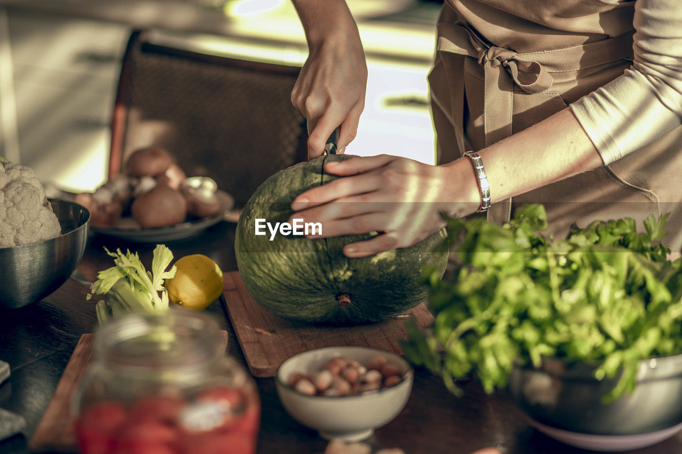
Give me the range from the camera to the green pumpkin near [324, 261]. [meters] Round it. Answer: Approximately 1.12m.
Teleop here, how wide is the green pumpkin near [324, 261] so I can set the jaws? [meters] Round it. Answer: My estimate is 0.23m.
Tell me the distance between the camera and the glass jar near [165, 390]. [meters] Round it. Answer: About 0.81m from the camera.
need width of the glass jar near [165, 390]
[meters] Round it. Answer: Around 0.15m, I'd say.
